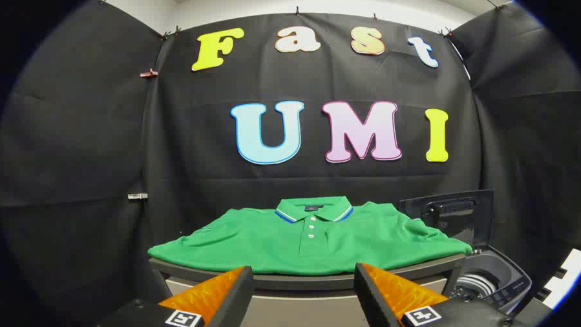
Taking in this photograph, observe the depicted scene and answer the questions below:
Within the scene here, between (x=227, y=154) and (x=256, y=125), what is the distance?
0.195 meters

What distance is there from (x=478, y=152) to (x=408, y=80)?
23.47 inches

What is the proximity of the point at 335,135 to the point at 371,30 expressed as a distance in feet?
2.538

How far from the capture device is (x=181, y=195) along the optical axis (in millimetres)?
916

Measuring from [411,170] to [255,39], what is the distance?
1079 millimetres

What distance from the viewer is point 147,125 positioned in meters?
0.915

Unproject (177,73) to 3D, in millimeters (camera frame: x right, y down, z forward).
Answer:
(-615, -572, 931)

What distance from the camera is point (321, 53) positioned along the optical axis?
90.5 cm

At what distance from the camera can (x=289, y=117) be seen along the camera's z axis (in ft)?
2.965

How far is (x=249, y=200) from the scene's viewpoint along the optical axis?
2.955ft

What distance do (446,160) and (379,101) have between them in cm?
47.8

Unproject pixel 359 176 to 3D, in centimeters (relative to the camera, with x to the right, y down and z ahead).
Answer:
(29.8, 6.0, 88.0)

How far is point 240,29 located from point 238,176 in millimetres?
923

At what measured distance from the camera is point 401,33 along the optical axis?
886 mm

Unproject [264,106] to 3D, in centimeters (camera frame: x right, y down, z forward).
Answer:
(-11.6, -29.2, 90.7)

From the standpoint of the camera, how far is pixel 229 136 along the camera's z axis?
90.9cm

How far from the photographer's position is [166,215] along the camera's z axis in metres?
0.901

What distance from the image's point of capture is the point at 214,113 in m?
0.915
